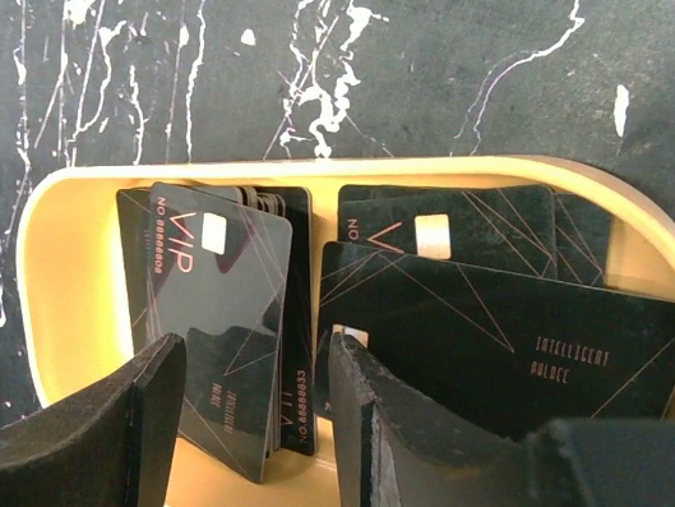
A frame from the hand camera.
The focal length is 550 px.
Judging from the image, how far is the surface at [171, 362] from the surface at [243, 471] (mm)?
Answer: 66
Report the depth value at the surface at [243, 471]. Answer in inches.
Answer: 6.7
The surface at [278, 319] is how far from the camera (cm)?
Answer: 15.5
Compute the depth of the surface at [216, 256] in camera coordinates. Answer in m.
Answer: 0.161
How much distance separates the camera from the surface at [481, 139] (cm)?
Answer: 13.9
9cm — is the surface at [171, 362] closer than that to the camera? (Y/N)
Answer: N.
